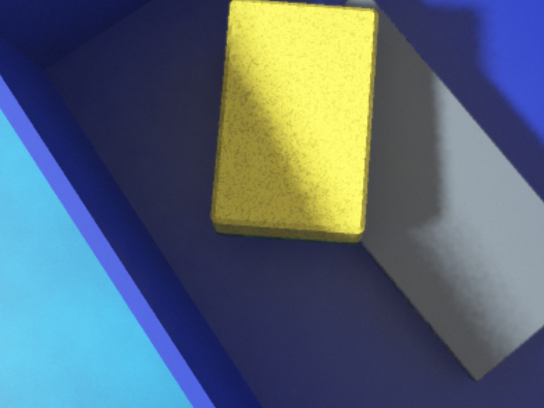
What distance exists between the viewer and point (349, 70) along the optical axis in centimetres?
59.1

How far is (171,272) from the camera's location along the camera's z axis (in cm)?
64.2

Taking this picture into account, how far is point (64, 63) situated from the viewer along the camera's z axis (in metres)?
0.663

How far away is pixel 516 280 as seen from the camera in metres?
0.620

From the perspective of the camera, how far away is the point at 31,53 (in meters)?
0.622

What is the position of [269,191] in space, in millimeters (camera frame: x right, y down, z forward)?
(-1, -5, 581)

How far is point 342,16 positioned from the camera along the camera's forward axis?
0.596m

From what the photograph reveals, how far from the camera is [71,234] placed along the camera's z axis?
661 millimetres

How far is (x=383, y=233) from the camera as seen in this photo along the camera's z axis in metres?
0.624

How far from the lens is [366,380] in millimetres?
650
